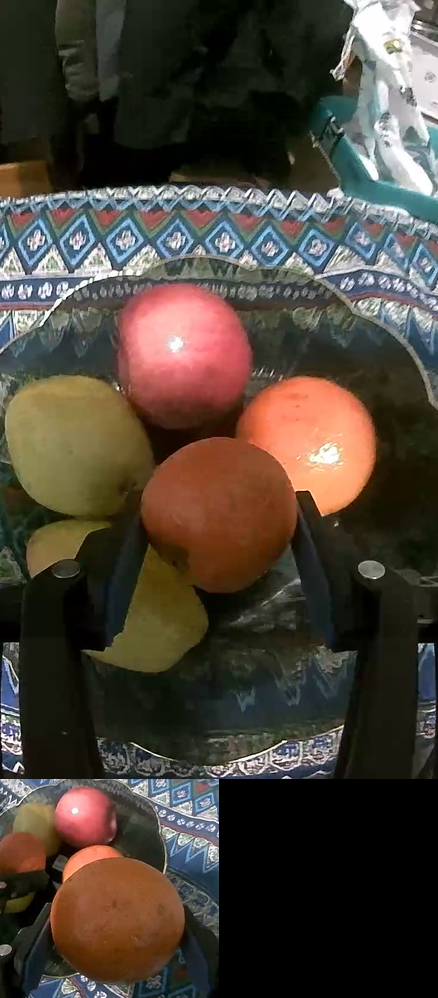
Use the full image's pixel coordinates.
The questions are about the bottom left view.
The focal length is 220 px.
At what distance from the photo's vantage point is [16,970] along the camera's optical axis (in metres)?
0.07

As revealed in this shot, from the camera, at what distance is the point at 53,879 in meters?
0.26

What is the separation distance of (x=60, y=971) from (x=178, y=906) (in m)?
0.12

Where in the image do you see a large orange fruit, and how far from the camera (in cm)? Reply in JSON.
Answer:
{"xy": [117, 920], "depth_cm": 8.6}

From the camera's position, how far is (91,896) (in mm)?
91

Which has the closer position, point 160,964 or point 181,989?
point 160,964

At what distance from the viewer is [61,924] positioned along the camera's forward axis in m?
0.09

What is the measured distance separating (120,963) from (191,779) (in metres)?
0.26

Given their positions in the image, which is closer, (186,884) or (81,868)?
(81,868)

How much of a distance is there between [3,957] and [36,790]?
0.26m

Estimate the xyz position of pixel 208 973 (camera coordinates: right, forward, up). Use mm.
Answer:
(36, 70, -33)

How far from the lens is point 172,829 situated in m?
0.24

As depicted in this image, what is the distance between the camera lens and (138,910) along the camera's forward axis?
0.09m

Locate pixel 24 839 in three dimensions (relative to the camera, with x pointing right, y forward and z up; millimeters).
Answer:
(-73, 170, 39)

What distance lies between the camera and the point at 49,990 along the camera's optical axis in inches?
8.35

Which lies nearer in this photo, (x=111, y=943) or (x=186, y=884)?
(x=111, y=943)

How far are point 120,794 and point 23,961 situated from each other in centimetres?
20.8

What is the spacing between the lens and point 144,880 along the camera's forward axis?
9.3 cm
